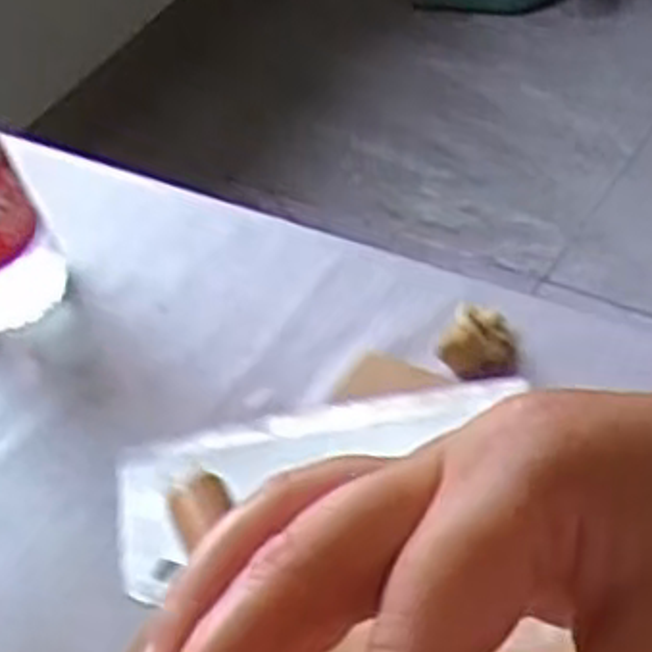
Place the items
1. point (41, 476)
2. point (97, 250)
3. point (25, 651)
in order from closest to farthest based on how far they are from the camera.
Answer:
point (25, 651) → point (41, 476) → point (97, 250)

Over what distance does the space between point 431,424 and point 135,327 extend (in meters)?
0.183

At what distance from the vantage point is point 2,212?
594 millimetres

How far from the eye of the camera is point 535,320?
5.142 feet

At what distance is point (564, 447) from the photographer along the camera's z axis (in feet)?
0.609

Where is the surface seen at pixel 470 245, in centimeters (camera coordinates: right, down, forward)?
(21.5, -12.0, 181.2)

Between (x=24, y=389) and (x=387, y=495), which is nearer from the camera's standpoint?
(x=387, y=495)

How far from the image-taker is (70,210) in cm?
67.6

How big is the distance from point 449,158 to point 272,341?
136.4 centimetres

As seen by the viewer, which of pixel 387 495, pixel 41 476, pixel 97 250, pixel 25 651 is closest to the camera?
pixel 387 495

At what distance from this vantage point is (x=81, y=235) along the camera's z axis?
0.664 meters

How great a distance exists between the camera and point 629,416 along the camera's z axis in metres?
0.191

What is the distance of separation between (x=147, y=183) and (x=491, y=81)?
4.715ft

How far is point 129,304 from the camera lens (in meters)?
0.632

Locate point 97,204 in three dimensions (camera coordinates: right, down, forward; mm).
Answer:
(-119, -62, 684)

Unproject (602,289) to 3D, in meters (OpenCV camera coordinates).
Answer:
(0.372, -0.051, 1.611)

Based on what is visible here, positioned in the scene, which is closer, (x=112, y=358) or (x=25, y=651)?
(x=25, y=651)

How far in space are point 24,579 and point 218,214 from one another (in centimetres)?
22.6

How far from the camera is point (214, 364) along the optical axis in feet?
1.951

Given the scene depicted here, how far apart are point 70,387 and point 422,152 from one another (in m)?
1.382

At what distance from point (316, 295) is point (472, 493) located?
42.0 cm

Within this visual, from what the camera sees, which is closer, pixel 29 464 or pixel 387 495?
pixel 387 495

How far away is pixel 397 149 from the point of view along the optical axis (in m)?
1.949
